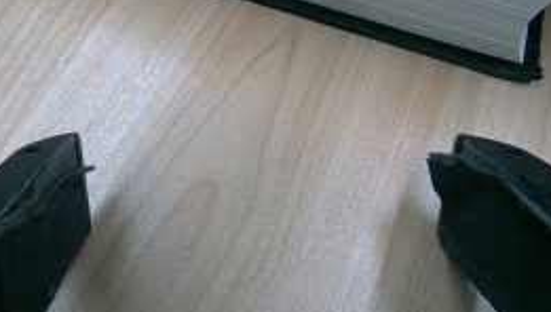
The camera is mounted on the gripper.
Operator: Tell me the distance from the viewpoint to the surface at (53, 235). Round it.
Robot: In camera coordinates, the surface at (53, 235) has a depth of 7 centimetres.
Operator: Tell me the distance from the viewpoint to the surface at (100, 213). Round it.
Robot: In camera coordinates, the surface at (100, 213) has a depth of 10 centimetres.
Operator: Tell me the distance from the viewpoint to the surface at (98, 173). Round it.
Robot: In camera coordinates, the surface at (98, 173) has a depth of 10 centimetres.
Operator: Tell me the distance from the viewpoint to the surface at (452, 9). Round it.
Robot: In camera coordinates, the surface at (452, 9) has a depth of 11 centimetres.
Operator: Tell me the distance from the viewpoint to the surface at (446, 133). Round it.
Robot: In camera coordinates, the surface at (446, 133) has a depth of 12 centimetres.
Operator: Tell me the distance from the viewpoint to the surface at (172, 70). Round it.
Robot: In camera coordinates, the surface at (172, 70) has a depth of 12 centimetres.
